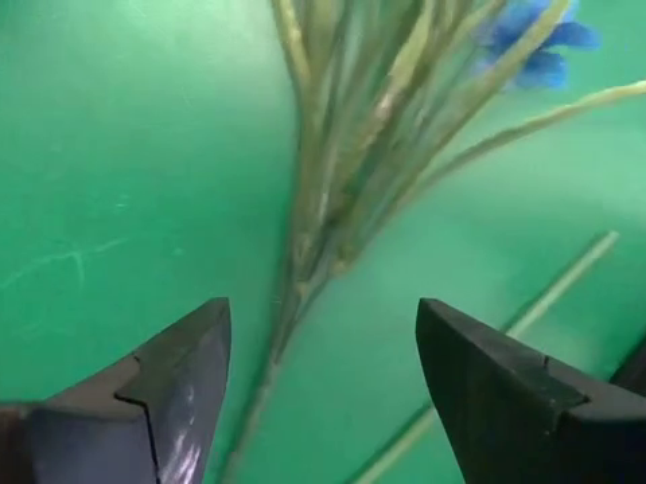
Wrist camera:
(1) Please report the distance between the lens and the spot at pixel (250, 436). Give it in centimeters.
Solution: 18
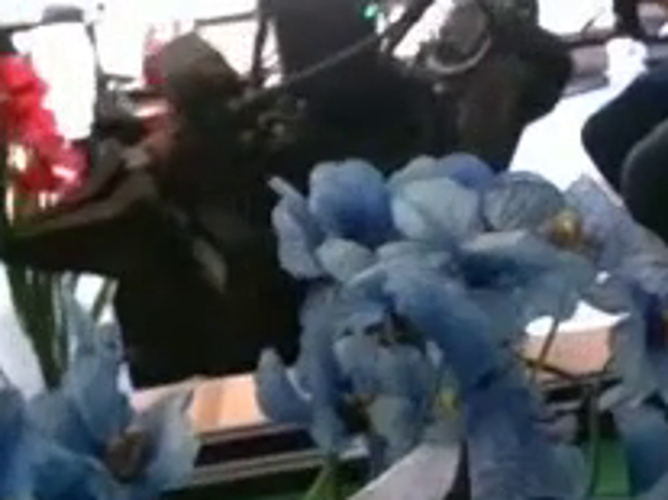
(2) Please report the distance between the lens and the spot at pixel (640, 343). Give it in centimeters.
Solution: 19
